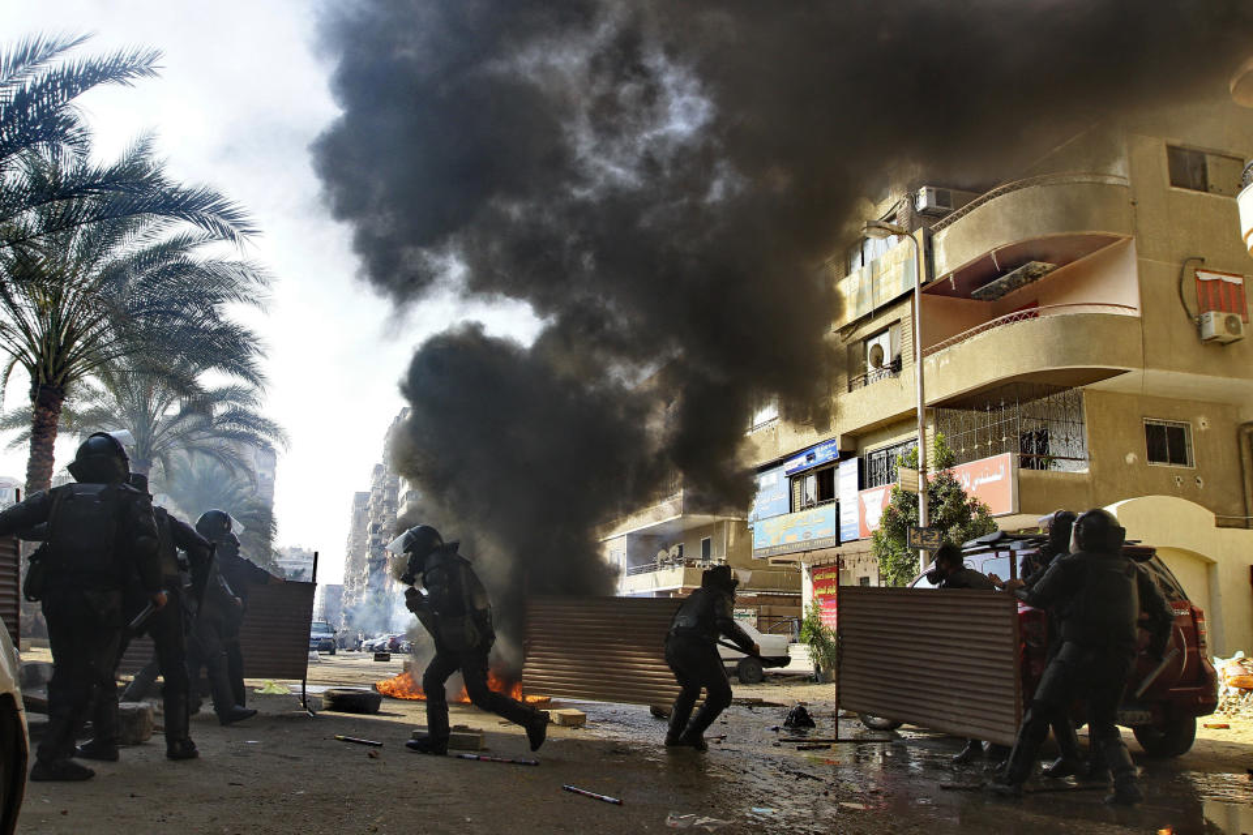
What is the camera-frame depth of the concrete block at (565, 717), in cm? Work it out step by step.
Opposite edges: (549, 718), (587, 718)
True size parallel to the image plane ≈ 33.1 cm
Size in the image = 587 − 549 = 38 px
Focal length ≈ 930 px
Depth = focal length × true size ÷ size in the image = 930 × 33.1 ÷ 38 = 810.1 cm
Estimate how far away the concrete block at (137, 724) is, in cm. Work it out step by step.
Opposite edges: (136, 702), (136, 745)
True size parallel to the image plane ≈ 27.1 cm
Size in the image = 745 − 702 = 43 px
Depth = focal length × true size ÷ size in the image = 930 × 27.1 ÷ 43 = 586.1 cm
